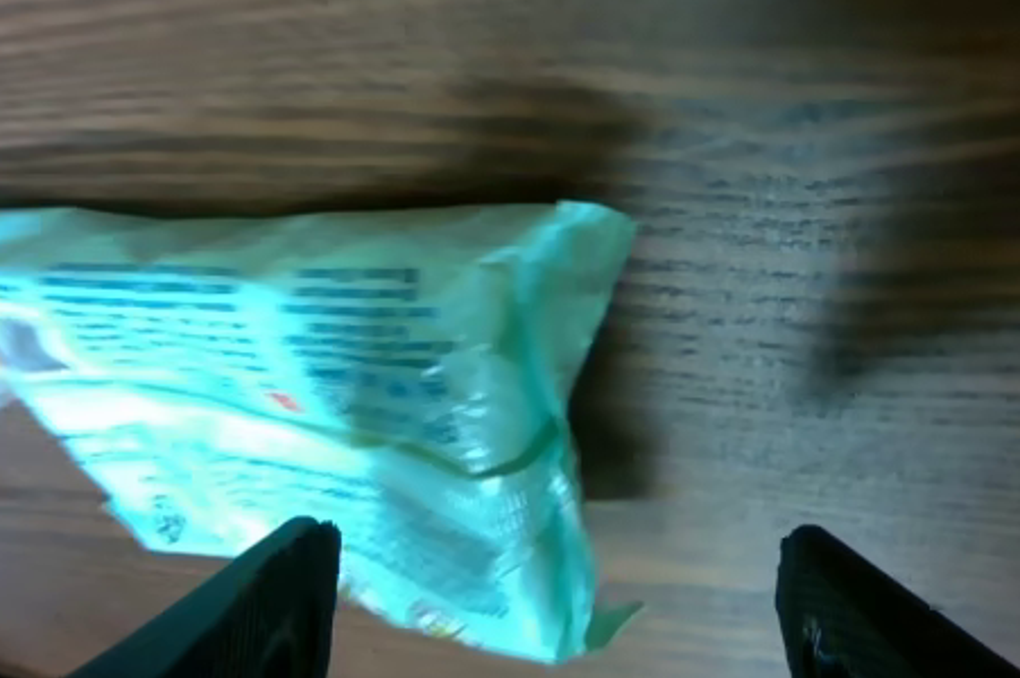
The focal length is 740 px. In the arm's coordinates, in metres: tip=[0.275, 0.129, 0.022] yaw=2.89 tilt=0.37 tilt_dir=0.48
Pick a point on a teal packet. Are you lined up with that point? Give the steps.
Teal packet: at (279, 369)
Going straight down, the gripper lands at: (610, 402)
Error right in the image ≈ -0.044 m
Error up in the image ≈ 0.014 m
Image right, in the arm's axes = (cos(yaw), sin(yaw)) = (cos(2.89), sin(2.89)) = (-0.969, 0.249)
Image up, in the arm's axes = (-sin(yaw), cos(yaw)) = (-0.249, -0.969)
Move = error right × image right + error up × image up = -0.044 × (-0.969, 0.249) + 0.014 × (-0.249, -0.969) = (0.039, -0.025) m
Target = tip + move = (0.275, 0.129) + (0.039, -0.025) = (0.314, 0.104) m
Distance to move = √(0.039² + (-0.025)²) = 0.046 m
Lined up (within 0.02 m)? 0.046 ≥ 0.02, so no
